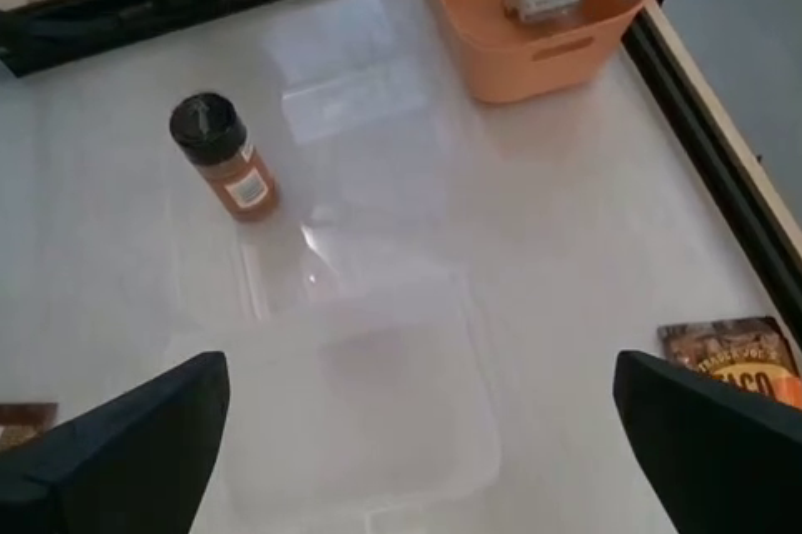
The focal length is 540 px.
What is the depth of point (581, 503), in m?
0.338
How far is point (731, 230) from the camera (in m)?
0.391
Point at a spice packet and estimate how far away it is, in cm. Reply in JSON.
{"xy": [737, 348], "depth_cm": 35.4}
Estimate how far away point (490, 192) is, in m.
0.425
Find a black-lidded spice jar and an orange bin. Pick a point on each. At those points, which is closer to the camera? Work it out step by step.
Black-lidded spice jar: pixel (208, 130), depth ≈ 34.6 cm
Orange bin: pixel (519, 60), depth ≈ 38.9 cm
Compare the depths: 34.6 < 38.9
Closer to the camera: black-lidded spice jar
